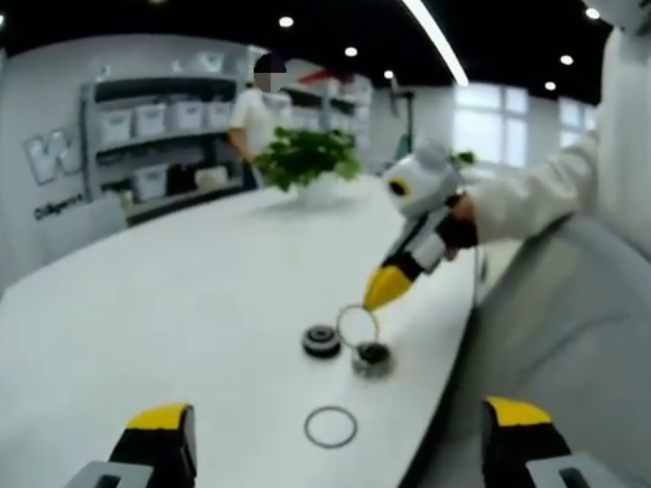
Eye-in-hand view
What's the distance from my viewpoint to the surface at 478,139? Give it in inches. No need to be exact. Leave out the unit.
166
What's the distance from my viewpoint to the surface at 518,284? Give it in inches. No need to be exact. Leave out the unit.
11
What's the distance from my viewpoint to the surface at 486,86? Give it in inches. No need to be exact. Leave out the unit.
152
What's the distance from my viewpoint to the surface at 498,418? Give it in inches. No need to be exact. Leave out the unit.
3
